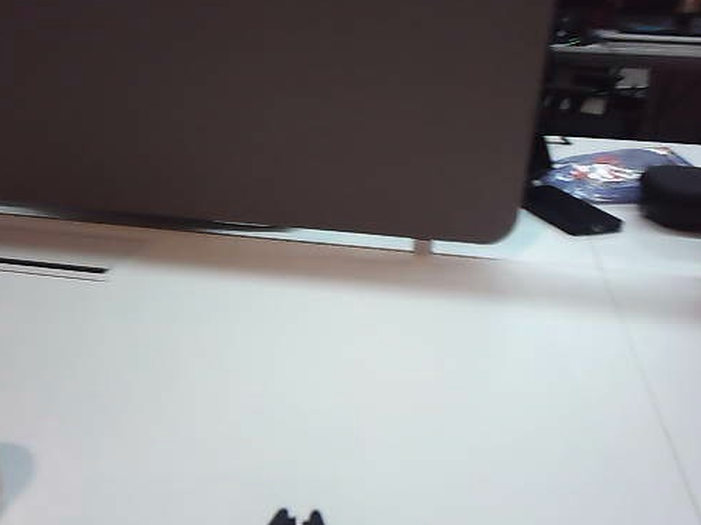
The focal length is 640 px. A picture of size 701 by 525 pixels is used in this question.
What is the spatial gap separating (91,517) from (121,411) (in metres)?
0.10

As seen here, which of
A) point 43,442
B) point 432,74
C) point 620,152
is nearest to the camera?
point 43,442

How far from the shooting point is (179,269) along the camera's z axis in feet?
2.31

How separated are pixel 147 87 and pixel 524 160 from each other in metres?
0.42

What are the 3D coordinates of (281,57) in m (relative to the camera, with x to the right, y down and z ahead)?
(-0.072, -0.212, 0.679)

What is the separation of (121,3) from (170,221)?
26.4cm

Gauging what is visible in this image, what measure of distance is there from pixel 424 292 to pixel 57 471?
0.38 meters

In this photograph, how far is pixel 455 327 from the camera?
1.952ft

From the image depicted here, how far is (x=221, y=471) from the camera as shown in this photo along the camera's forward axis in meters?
0.41

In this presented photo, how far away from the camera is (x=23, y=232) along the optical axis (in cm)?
79.0

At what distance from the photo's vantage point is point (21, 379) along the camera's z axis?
503 mm

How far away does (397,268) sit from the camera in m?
0.72

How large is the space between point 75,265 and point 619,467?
56.9 cm

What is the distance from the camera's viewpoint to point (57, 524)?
1.203 feet

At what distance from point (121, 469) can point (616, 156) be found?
3.042 feet

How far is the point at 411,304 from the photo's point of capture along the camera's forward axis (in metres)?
0.64

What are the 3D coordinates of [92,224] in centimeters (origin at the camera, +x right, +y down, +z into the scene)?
(-32.4, -4.8, 82.1)

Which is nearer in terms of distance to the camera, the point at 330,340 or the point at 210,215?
the point at 330,340

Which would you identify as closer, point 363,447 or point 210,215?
point 363,447

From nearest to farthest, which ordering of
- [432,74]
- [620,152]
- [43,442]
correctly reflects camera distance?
1. [43,442]
2. [432,74]
3. [620,152]

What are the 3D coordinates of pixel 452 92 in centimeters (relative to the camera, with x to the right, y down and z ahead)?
(10.4, -17.2, 66.0)

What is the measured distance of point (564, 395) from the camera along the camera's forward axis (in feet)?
1.63

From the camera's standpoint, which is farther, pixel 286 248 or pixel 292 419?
pixel 286 248
